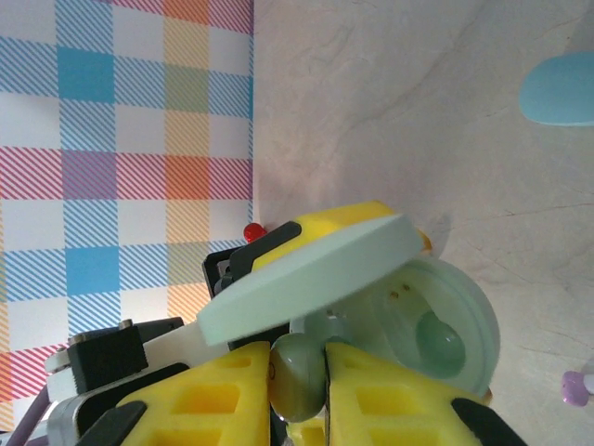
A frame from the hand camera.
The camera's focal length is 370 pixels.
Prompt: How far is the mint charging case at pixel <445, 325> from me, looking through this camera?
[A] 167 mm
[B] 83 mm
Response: B

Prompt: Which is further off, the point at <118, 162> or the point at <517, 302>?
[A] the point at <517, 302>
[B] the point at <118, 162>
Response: B

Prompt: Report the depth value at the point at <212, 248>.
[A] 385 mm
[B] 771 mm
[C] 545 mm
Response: B

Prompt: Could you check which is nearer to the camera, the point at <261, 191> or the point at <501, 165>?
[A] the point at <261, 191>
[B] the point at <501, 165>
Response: B

